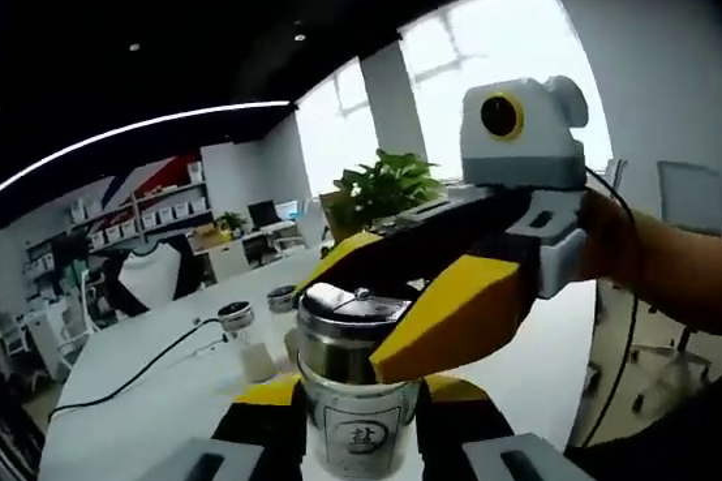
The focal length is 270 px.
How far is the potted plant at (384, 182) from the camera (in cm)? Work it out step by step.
True span ≈ 39.8 cm
Endpoints: (328, 208), (427, 164)
Span in the image = √((427 − 328)² + (208 − 164)²) = 108 px
Distance = focal length × true span / span in the image = 270 × 39.8 / 108 = 99.5 cm
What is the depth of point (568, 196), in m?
0.104
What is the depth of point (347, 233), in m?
1.101
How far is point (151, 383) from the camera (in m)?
0.370
